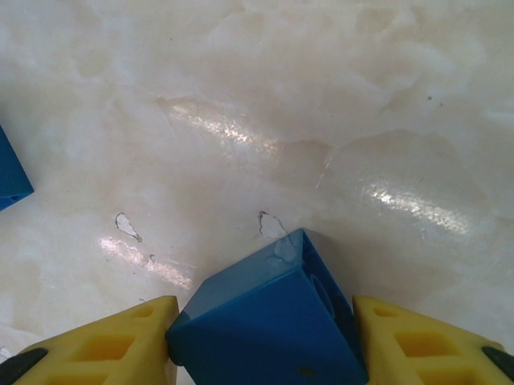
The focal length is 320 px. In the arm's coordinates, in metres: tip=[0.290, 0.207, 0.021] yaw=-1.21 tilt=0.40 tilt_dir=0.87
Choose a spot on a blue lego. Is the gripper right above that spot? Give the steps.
Blue lego: at (273, 329)
Where the gripper would land: (259, 315)
Error right in the picture ~ 0.007 m
Error up in the picture ~ 0.006 m (as if seen from straight overhead; perspective puts the point's pixel below the landing spot)
Picture right, in the arm's axes = (cos(yaw), sin(yaw)) = (cos(-1.21), sin(-1.21)) = (0.353, -0.936)
Picture up, in the arm's axes = (-sin(yaw), cos(yaw)) = (0.936, 0.353)
Move = error right * picture right + error up * picture up = 0.007 * (0.353, -0.936) + 0.006 * (0.936, 0.353) = (0.008, -0.004) m
New position = tip + move = (0.290, 0.207) + (0.008, -0.004) = (0.298, 0.203) m
Distance to move = sqrt(0.008**2 + (-0.004)**2) = 0.009 m
Lined up (within 0.02 m)? 0.009 < 0.02, so yes
